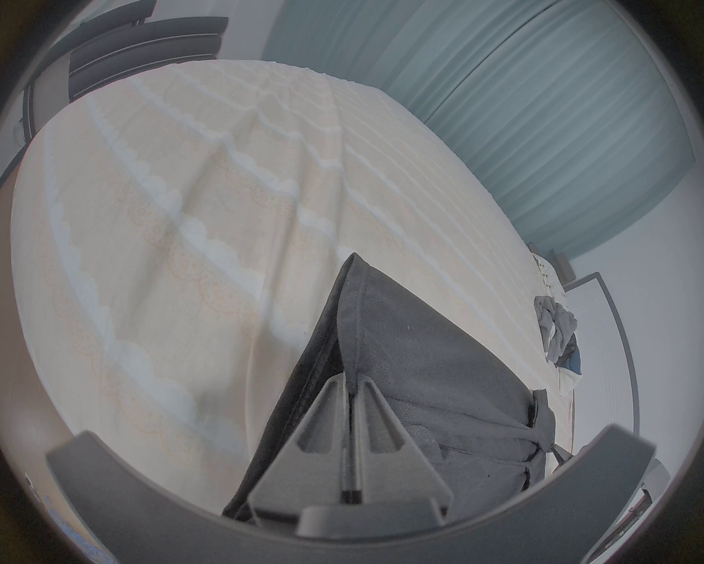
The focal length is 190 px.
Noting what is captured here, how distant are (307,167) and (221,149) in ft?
0.277

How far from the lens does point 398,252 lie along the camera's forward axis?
7.57 inches

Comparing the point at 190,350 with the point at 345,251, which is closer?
the point at 190,350

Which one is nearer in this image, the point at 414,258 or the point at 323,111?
the point at 414,258

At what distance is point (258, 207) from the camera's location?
0.129 m

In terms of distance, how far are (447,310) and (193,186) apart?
0.862 ft

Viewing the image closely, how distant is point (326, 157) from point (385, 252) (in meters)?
0.132

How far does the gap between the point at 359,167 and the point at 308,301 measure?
0.193 metres

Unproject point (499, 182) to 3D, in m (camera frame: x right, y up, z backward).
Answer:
(1.063, 0.719, -1.046)

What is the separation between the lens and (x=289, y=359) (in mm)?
102

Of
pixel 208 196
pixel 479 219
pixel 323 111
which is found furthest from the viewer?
pixel 479 219

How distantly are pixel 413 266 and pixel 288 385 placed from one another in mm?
161

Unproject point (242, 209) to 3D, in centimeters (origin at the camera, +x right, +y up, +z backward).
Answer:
(-7.9, 5.3, -12.2)

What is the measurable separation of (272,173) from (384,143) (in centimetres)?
27.4

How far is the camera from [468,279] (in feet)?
0.829

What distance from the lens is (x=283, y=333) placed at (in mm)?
106

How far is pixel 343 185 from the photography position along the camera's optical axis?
18.7 cm

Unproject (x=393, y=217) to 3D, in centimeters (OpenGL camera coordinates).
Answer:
(5.0, 7.6, -21.4)

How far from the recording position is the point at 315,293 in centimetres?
12.7

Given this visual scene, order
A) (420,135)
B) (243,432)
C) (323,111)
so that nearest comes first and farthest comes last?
(243,432) < (323,111) < (420,135)

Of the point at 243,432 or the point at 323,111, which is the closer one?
the point at 243,432

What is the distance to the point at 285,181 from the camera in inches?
5.88

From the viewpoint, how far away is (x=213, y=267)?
99 mm
